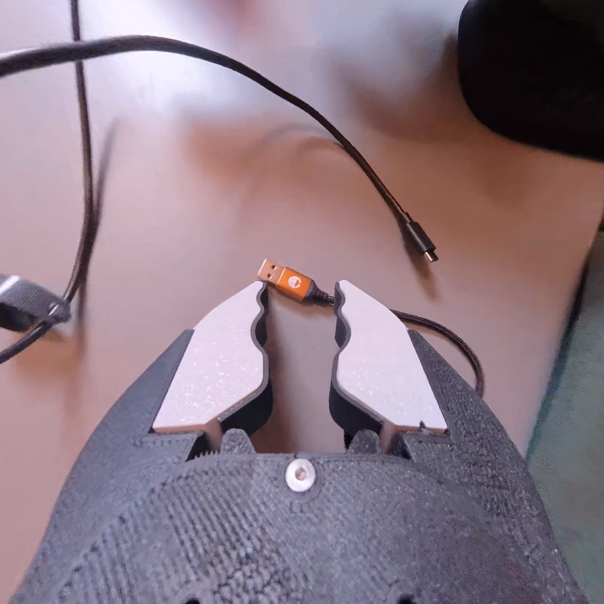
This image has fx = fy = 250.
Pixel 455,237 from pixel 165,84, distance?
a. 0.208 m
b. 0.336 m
a
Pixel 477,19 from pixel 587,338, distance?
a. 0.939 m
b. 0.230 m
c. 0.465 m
b
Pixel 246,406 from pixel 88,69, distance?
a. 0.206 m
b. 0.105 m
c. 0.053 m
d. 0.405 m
a
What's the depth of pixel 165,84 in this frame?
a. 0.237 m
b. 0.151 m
b
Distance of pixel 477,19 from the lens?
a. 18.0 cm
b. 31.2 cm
a
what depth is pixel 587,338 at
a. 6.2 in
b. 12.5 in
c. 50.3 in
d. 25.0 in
a
